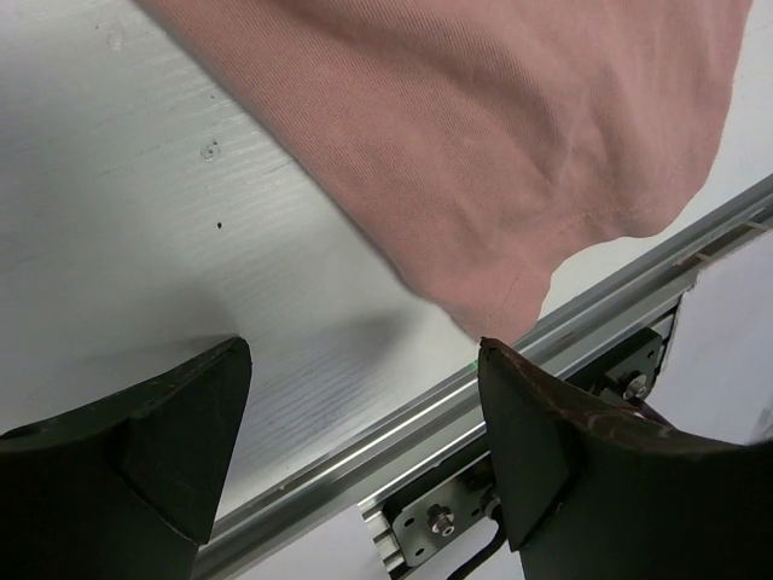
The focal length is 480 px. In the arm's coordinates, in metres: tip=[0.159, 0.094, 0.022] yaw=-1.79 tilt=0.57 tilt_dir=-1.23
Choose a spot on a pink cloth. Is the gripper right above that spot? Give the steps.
Pink cloth: at (498, 138)
Where the gripper would land: (336, 317)
Gap right in the image: about 0.052 m
Gap up in the image: about 0.056 m
Image right, in the arm's axes = (cos(yaw), sin(yaw)) = (cos(-1.79), sin(-1.79)) = (-0.217, -0.976)
Image up, in the arm's axes = (-sin(yaw), cos(yaw)) = (0.976, -0.217)
Move = gap right * image right + gap up * image up = 0.052 * (-0.217, -0.976) + 0.056 * (0.976, -0.217) = (0.043, -0.063) m
New position = tip + move = (0.159, 0.094) + (0.043, -0.063) = (0.202, 0.031) m
Distance to move = sqrt(0.043^2 + (-0.063)^2) = 0.076 m
Lined up (within 0.02 m)? 0.076 >= 0.02, so no
